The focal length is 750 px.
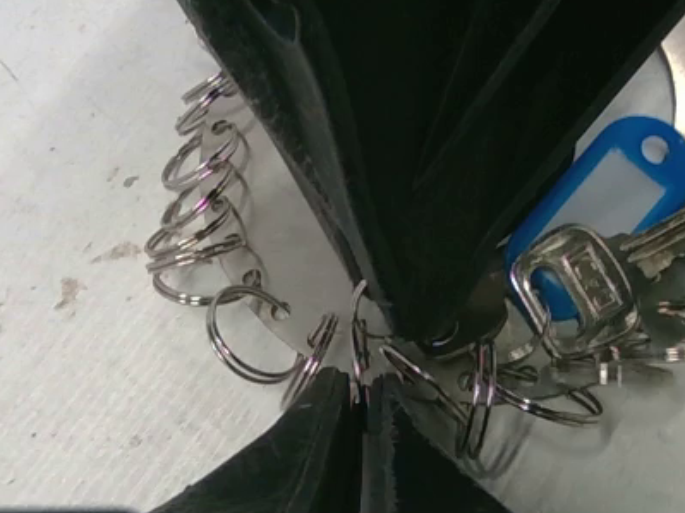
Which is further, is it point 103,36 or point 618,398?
point 103,36

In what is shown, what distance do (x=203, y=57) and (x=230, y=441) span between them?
4.28 inches

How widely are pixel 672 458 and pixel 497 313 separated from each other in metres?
0.043

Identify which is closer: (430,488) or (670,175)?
(430,488)

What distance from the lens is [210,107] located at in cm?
20.1

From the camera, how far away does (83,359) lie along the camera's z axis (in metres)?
0.178

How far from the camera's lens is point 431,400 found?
0.481ft

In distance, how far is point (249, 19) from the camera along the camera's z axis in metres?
0.093

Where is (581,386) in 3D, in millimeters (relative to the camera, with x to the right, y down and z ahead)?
(47, 25, 141)

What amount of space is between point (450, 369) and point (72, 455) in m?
0.087

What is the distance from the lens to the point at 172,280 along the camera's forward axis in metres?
0.181

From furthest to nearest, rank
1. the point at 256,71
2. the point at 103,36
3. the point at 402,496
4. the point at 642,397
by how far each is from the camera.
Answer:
the point at 103,36 > the point at 642,397 > the point at 256,71 > the point at 402,496

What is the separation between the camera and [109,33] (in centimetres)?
22.6

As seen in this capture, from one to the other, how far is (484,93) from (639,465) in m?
0.076

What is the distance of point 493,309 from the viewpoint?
148 millimetres

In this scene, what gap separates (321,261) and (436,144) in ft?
0.217

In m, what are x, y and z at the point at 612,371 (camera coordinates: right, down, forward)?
(0.052, 0.022, 0.140)

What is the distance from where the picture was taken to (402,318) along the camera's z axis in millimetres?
131

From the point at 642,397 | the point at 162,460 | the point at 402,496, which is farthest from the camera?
the point at 162,460

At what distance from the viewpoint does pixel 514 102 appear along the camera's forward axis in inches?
4.37

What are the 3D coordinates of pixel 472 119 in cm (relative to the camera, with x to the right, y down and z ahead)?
(1.9, -2.0, 10.9)

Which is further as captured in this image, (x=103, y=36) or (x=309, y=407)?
(x=103, y=36)

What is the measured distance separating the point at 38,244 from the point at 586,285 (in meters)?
0.138
